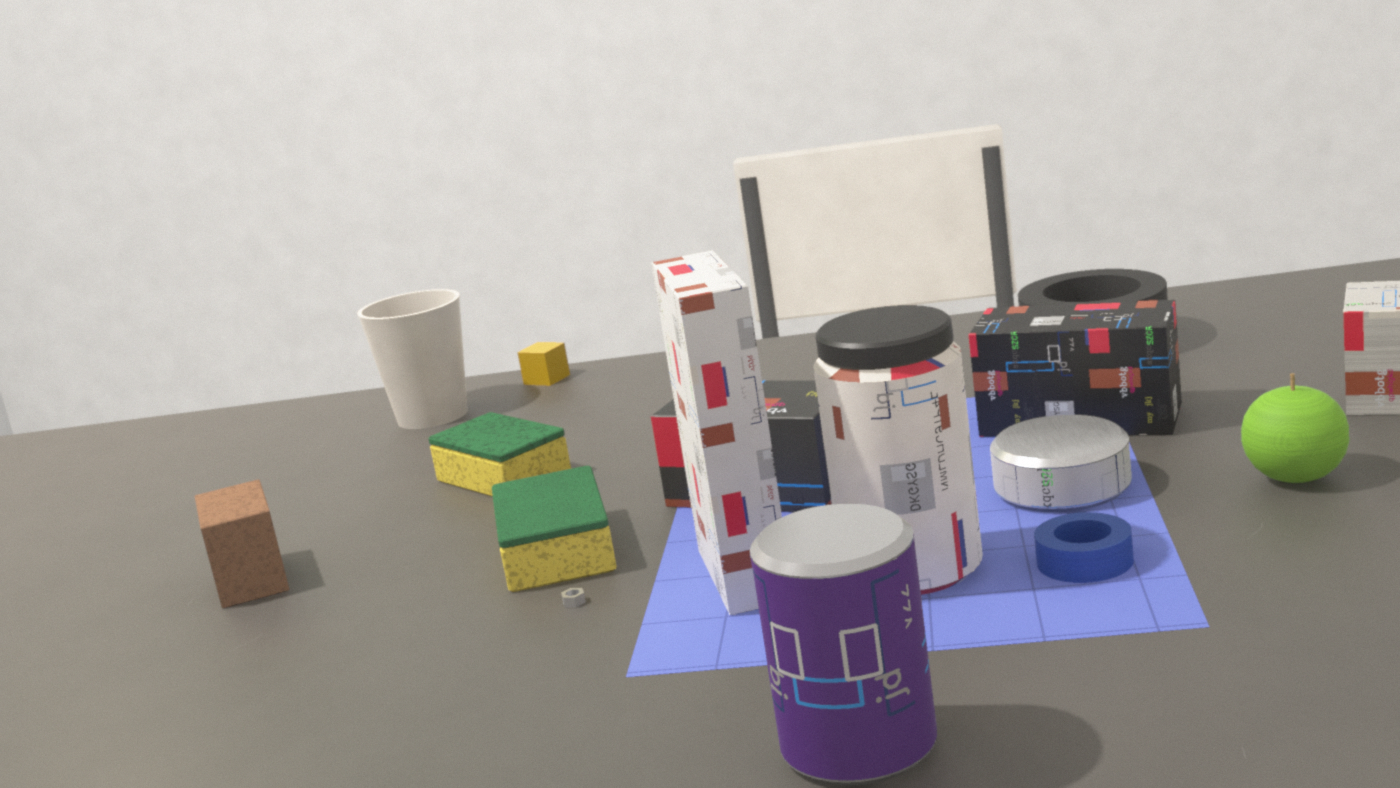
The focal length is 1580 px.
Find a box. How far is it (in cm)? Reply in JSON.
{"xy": [241, 543], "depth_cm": 101.6}
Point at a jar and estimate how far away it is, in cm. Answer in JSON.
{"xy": [902, 430], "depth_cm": 85.3}
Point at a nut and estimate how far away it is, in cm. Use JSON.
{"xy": [573, 597], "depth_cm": 94.1}
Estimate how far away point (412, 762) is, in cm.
79.7
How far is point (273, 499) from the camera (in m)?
1.213
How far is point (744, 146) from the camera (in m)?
3.636
